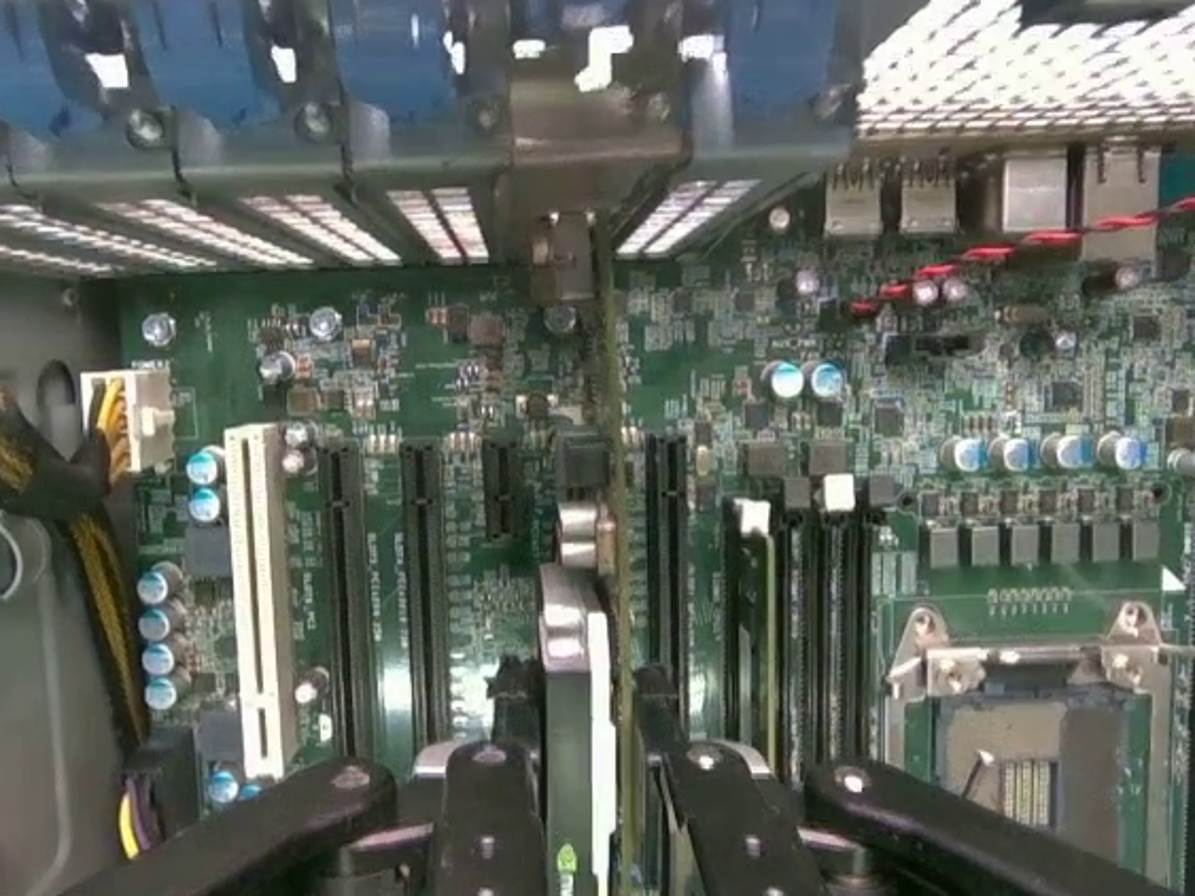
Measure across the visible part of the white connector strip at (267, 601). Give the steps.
Physical span ≈ 1.3 cm
Edge pixels: (233, 603), (288, 600)
Span in pixels = sqrt((288 - 233)^2 + (603 - 600)^2) = 55 px
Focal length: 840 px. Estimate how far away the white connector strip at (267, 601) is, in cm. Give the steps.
Depth = focal length * physical span / span in pixels = 840 * 1.3 / 55 = 19.9 cm
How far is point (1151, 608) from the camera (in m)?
0.217
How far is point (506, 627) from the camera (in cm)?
21.5
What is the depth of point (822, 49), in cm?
8.8
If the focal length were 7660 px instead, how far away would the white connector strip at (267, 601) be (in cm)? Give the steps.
Depth = focal length * physical span / span in pixels = 7660 * 1.3 / 55 = 181.1 cm
